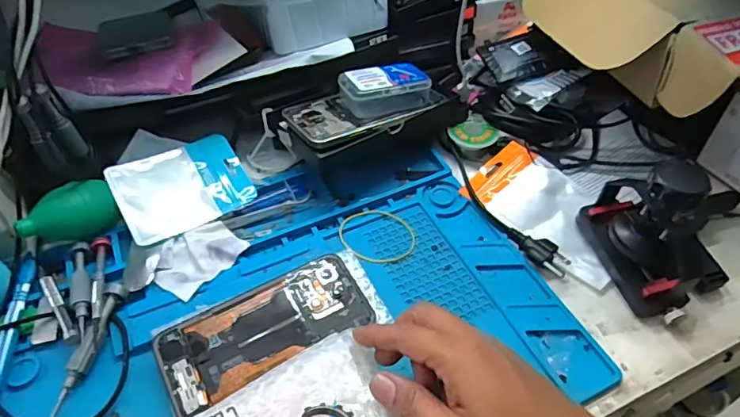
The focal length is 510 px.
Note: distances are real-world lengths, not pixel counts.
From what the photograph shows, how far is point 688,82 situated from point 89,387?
0.531 m

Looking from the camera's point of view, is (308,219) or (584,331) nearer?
(584,331)

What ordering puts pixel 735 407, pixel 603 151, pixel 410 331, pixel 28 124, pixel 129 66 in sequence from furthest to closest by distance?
pixel 735 407, pixel 603 151, pixel 129 66, pixel 28 124, pixel 410 331

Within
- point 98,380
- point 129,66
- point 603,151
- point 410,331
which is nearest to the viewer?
point 410,331

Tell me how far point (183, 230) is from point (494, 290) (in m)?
0.288

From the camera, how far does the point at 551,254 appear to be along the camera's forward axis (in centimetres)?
44.3

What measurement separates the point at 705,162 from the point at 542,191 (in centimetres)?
18.6

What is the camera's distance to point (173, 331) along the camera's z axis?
1.293ft

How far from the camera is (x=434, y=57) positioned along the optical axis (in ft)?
2.067

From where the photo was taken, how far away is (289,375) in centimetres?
34.5

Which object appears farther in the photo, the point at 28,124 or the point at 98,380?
the point at 28,124

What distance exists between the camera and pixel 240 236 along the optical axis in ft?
1.583

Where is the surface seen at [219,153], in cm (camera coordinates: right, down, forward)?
(-15.4, -5.6, 52.1)

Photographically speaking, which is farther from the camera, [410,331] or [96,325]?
[96,325]

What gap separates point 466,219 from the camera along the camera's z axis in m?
0.495

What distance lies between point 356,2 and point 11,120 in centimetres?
34.1

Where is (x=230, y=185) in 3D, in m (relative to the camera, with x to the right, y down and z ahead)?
(-0.138, -0.023, 0.506)

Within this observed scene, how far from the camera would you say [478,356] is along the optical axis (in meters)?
0.294

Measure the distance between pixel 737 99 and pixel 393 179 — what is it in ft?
1.095

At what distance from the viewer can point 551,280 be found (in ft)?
1.454

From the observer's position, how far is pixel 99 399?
378 mm

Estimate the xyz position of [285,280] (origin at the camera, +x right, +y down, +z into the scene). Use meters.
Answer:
(-0.071, 0.060, 0.425)

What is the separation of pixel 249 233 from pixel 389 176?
0.156 m
